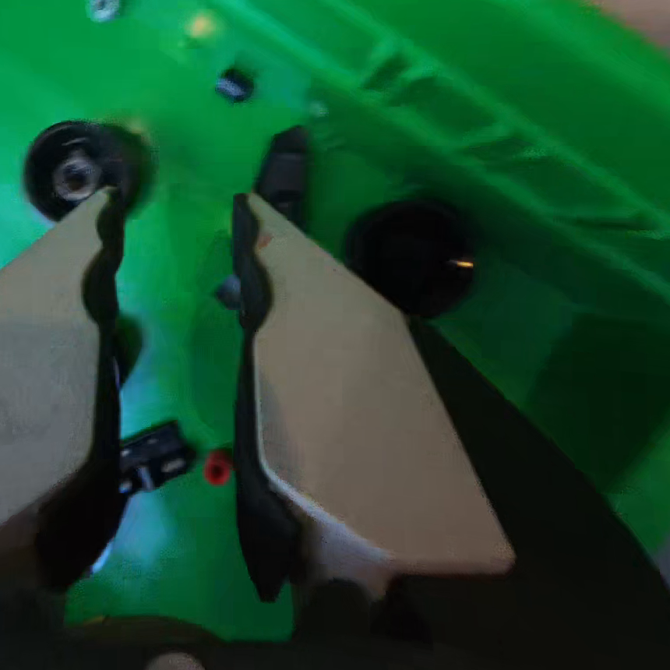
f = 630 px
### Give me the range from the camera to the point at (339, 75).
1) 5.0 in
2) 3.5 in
1) 5.0 in

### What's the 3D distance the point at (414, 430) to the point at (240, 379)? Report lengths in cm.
2.3 cm

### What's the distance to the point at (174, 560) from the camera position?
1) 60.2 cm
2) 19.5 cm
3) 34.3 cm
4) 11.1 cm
2) 19.5 cm

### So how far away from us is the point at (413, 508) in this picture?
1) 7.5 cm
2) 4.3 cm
1) 7.5 cm

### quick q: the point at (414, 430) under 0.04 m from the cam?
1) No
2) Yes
1) No

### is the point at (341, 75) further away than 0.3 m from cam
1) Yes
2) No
2) No

